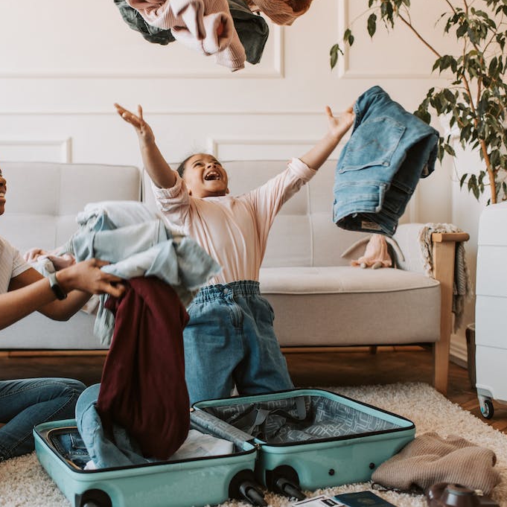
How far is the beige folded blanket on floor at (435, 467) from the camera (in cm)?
145.5
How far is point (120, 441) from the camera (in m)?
1.394
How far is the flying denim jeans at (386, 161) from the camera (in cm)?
176.4
